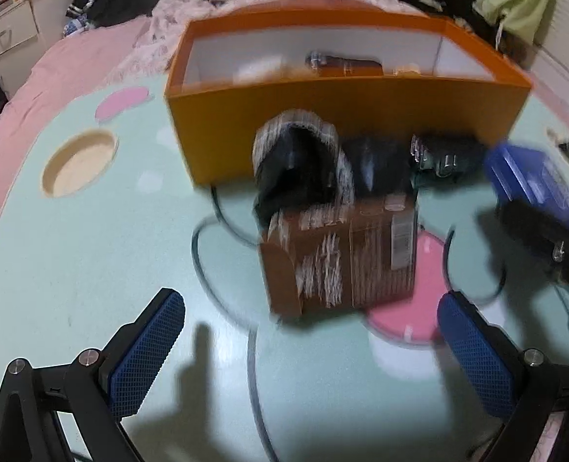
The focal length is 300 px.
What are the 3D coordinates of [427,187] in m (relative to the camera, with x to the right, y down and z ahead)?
(0.089, -0.026, 0.172)

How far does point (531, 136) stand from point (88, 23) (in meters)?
1.429

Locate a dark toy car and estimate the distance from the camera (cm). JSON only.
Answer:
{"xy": [444, 157], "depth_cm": 15.2}

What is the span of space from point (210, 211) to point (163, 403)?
10.4cm

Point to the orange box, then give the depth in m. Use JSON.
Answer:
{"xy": [341, 117], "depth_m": 0.143}

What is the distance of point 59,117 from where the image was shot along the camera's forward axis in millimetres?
234

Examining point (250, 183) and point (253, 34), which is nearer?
point (250, 183)

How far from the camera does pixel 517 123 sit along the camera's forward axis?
0.219 m

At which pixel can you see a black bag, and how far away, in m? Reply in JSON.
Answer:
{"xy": [302, 161], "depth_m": 0.106}

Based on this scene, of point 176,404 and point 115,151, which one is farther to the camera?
point 115,151

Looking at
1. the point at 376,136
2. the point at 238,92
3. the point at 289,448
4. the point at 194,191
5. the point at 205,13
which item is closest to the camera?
the point at 289,448

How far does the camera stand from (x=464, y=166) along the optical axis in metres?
0.153

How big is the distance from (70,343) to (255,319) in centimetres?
10.3

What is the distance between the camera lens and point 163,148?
0.196 metres

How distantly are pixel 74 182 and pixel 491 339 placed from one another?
0.257m

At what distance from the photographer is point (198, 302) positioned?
136 millimetres

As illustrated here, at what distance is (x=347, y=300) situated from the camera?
0.117 m

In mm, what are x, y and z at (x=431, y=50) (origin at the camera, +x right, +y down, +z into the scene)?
(138, -172, 225)

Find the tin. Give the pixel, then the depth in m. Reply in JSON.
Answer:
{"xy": [542, 181], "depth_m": 0.107}

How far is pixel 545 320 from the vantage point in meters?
0.118

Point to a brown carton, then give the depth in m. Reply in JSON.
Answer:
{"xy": [346, 260], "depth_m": 0.110}

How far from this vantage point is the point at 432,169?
156mm
